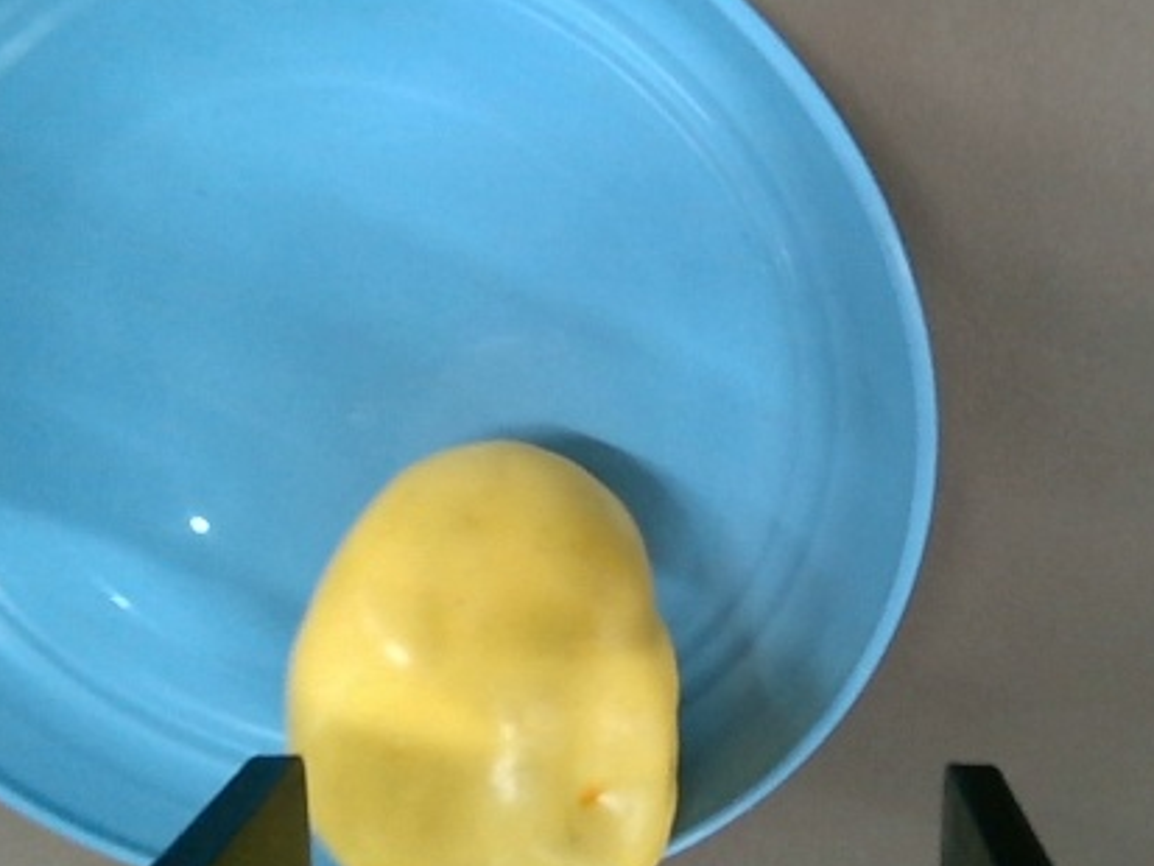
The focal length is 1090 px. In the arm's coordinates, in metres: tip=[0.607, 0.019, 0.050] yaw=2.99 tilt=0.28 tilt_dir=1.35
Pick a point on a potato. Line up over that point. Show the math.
Potato: pixel (490, 696)
Spot straight below the gripper: (638, 741)
Gap right in the picture ~ -0.020 m
Gap up in the picture ~ 0.016 m
Picture right, in the arm's axes = (cos(yaw), sin(yaw)) = (cos(2.99), sin(2.99)) = (-0.989, 0.151)
Picture up, in the arm's axes = (-sin(yaw), cos(yaw)) = (-0.151, -0.989)
Move = gap right * picture right + gap up * picture up = -0.020 * (-0.989, 0.151) + 0.016 * (-0.151, -0.989) = (0.017, -0.019) m
New position = tip + move = (0.607, 0.019) + (0.017, -0.019) = (0.624, 0.000) m
Length of the move = sqrt(0.017**2 + (-0.019)**2) = 0.025 m
Already lined up (within 0.02 m)? 0.025 >= 0.02, so no
